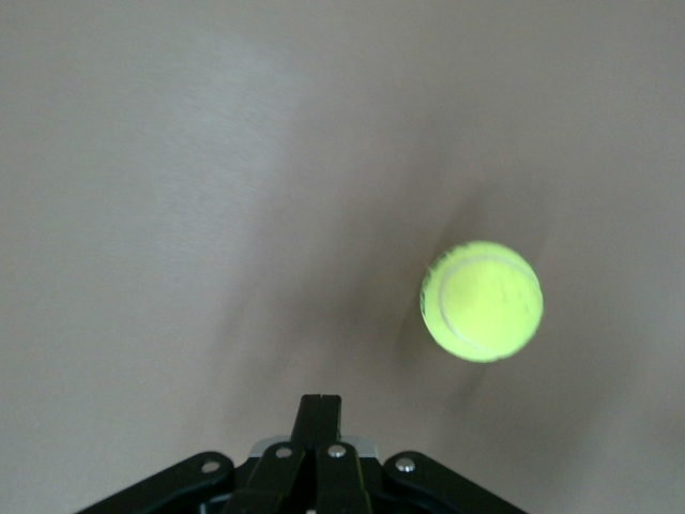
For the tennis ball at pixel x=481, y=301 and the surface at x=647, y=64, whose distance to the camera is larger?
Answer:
That would be the surface at x=647, y=64.
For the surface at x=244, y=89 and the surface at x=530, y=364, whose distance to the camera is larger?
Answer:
That would be the surface at x=530, y=364.
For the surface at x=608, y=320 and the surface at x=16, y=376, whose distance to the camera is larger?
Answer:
That would be the surface at x=608, y=320.
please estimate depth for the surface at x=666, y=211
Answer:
Depth: 26.5 cm.
